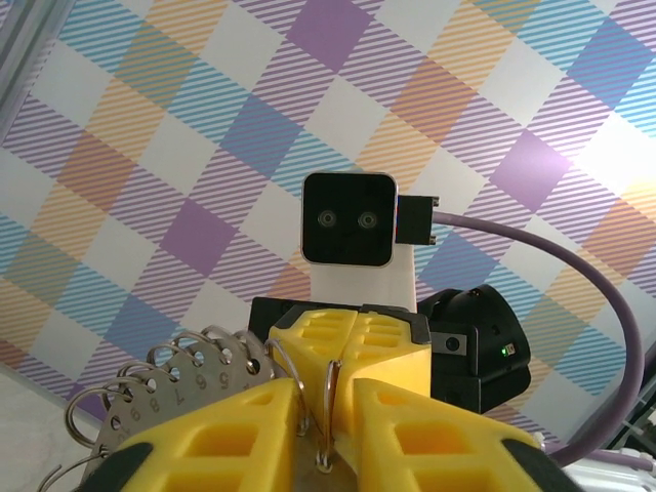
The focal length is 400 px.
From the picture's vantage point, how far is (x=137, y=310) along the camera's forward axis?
2.034 ft

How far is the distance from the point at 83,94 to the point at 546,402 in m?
0.84

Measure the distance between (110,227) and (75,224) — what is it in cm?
5.3

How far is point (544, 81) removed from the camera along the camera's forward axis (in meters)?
0.55

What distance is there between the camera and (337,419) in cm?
9.0

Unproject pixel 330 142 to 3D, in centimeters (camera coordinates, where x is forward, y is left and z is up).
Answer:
(57.5, -1.2, 14.9)

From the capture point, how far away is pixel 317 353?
102 millimetres

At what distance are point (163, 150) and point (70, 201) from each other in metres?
0.16

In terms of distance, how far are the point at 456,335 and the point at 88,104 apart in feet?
1.99

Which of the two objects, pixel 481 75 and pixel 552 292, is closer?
pixel 481 75

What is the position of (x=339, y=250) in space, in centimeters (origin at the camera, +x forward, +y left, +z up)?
(18.2, -0.8, -0.1)

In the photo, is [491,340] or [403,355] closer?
[403,355]

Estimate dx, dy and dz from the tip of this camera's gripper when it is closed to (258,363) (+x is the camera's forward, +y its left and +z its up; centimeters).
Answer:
(2.0, 1.9, 0.3)

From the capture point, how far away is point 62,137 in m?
0.58

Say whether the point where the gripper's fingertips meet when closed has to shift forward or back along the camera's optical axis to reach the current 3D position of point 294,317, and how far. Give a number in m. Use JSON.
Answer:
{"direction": "forward", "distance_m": 0.046}

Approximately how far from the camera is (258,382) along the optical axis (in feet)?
0.36

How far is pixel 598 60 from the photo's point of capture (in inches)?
21.57

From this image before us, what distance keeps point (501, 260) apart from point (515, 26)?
327 mm

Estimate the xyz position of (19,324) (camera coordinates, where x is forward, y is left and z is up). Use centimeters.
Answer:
(62.4, 47.3, -12.1)

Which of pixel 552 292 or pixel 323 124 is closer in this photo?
pixel 323 124

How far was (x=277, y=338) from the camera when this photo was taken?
0.376 feet

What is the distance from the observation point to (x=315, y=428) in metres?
0.09

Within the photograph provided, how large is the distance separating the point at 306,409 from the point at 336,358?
0.01 meters

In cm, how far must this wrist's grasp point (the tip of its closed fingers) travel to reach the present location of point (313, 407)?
0.4

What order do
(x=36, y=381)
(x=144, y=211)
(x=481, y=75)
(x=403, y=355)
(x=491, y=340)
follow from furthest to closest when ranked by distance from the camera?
1. (x=36, y=381)
2. (x=144, y=211)
3. (x=481, y=75)
4. (x=491, y=340)
5. (x=403, y=355)

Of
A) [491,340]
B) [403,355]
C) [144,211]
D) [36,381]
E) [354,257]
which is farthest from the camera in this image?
[36,381]

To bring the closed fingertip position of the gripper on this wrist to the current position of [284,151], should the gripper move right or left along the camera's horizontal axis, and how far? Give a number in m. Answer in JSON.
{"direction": "left", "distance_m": 0.055}
